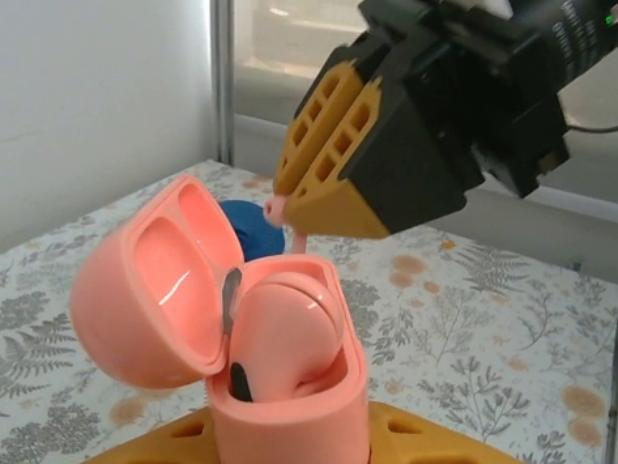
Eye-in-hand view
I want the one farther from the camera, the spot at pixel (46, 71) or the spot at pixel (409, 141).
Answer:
spot at pixel (46, 71)
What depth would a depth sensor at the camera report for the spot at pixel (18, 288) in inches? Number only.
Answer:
23.3
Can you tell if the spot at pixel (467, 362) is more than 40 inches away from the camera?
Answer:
no
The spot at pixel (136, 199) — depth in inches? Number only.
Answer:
32.2
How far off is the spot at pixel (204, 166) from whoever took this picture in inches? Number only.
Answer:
37.5
